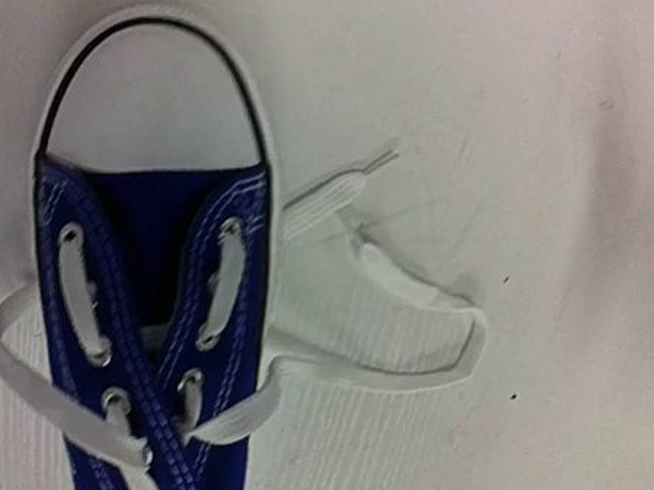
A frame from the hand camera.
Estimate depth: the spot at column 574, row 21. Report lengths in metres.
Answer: The camera is separated from the spot at column 574, row 21 by 0.248 metres.
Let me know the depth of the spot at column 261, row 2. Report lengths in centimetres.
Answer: Relative to the camera, the spot at column 261, row 2 sits at a depth of 18.3 centimetres.
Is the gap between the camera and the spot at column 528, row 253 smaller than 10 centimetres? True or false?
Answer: false
